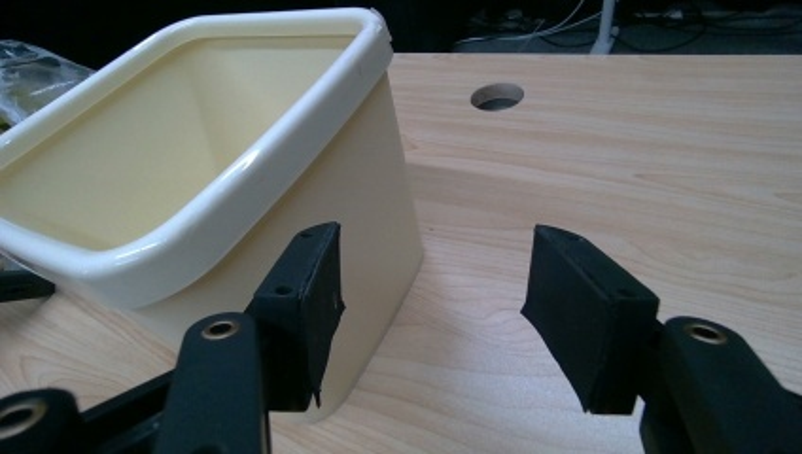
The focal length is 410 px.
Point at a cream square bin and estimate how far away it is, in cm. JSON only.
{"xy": [222, 146], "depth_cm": 27.6}
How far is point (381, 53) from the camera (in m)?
0.172
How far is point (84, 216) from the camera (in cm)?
22.2
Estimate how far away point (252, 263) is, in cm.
14.1
